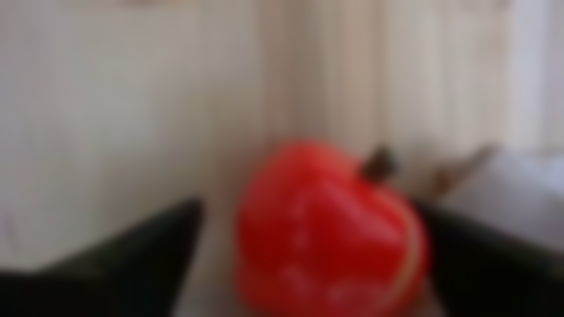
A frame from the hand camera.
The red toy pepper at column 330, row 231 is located 4 centimetres from the end effector's fingertips.
